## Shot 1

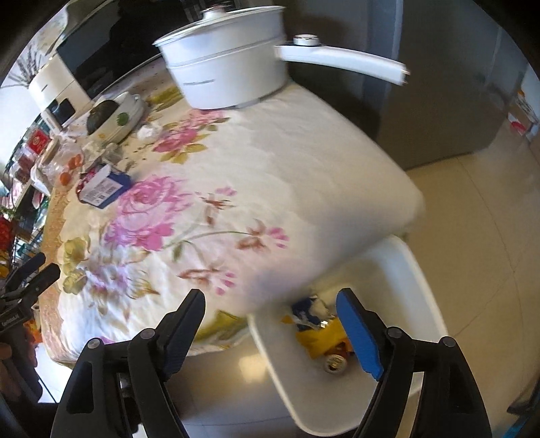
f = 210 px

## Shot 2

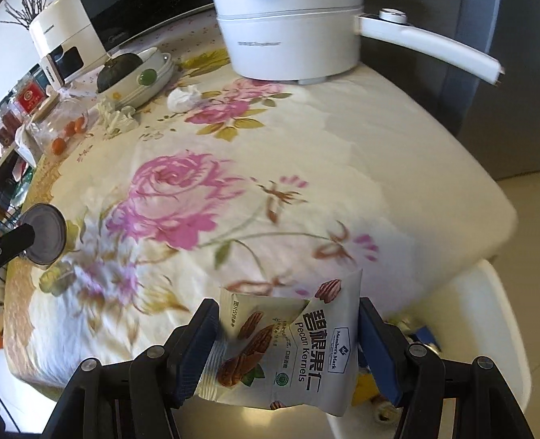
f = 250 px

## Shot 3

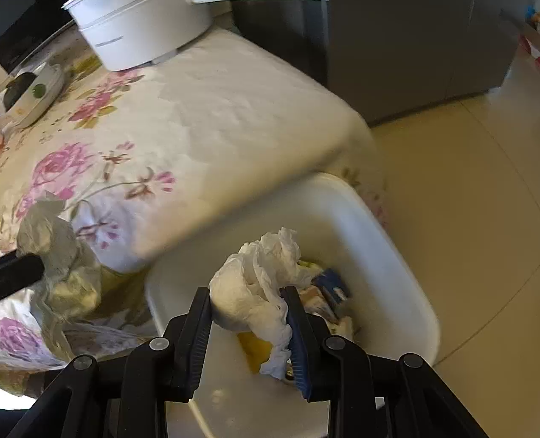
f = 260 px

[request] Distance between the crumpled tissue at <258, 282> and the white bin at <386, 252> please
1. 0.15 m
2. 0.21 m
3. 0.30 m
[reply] 1
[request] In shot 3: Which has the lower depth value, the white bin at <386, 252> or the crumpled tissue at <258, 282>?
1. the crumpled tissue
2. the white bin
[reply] 1
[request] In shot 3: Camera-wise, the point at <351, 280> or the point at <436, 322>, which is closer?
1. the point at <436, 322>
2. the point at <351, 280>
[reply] 1
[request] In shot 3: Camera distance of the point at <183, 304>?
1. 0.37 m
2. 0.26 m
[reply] 2
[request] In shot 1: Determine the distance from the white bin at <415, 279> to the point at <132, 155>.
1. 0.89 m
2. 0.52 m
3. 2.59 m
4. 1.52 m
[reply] 2
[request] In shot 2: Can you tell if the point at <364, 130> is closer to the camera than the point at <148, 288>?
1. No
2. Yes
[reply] 1
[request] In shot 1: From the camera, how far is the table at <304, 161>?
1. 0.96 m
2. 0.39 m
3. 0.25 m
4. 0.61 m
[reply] 3
